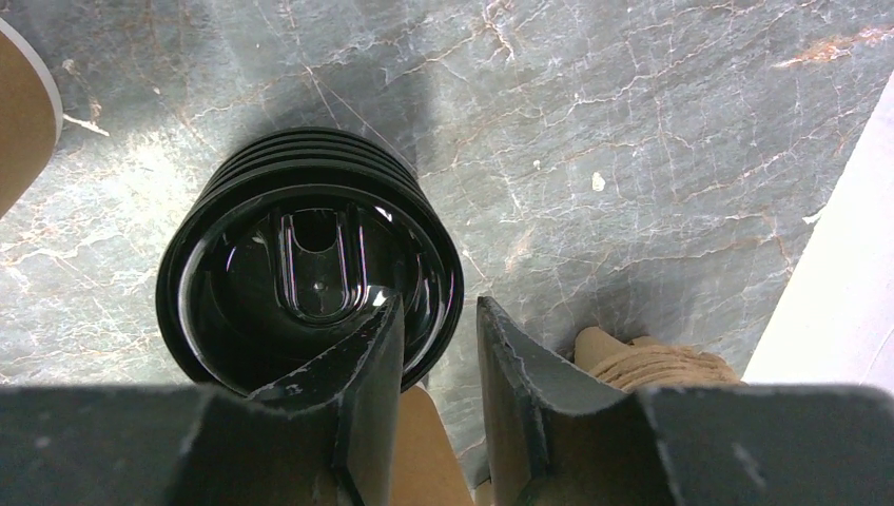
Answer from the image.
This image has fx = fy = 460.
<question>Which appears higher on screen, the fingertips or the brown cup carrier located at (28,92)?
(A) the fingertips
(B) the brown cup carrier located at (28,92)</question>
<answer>B</answer>
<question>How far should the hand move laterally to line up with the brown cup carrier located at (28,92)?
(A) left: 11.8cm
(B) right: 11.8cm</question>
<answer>A</answer>
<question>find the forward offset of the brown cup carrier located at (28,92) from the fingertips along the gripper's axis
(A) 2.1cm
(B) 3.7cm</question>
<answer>B</answer>
